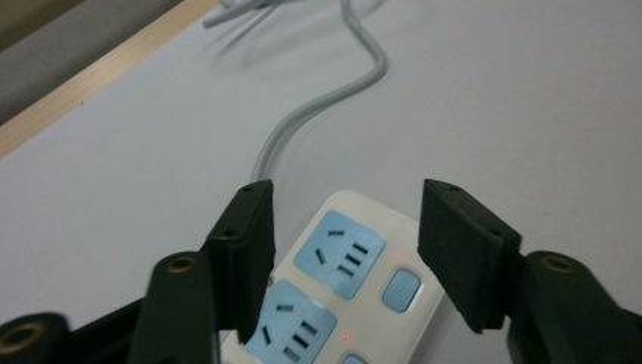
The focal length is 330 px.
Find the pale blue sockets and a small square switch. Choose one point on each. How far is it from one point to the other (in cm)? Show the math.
Pale blue sockets: pixel (341, 254), depth ≈ 15.7 cm
Small square switch: pixel (402, 288), depth ≈ 14.6 cm
Offset across the image ≈ 2.9 cm
Depth offset = 15.7 - 14.6 = 1.1 cm
Distance = √(offset across the image² + depth offset²) = √(2.9² + 1.1²) = 3.1 cm
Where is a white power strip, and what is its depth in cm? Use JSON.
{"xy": [344, 285], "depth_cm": 15.0}
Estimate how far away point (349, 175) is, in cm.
21.4
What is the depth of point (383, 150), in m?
0.218
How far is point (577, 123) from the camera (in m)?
0.199
